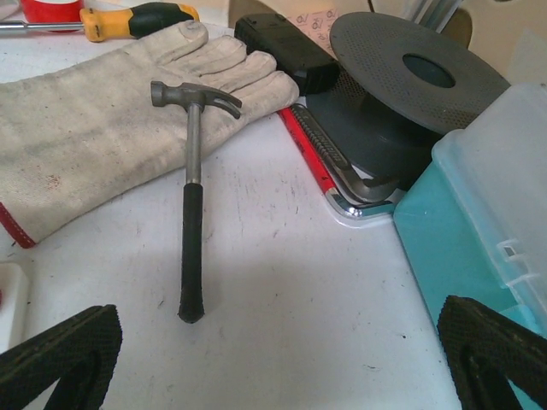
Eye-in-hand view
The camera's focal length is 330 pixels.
- claw alignment to the pale work glove at <102, 111> (mm): 121 to the left; 26 up
- claw tip to the teal box at <479, 196> distance (mm): 152
- forward reach from the gripper tips to the pale work glove at <102, 111> (mm): 161
- gripper lateral delta to the small hammer at <192, 196> (mm): 50 to the left
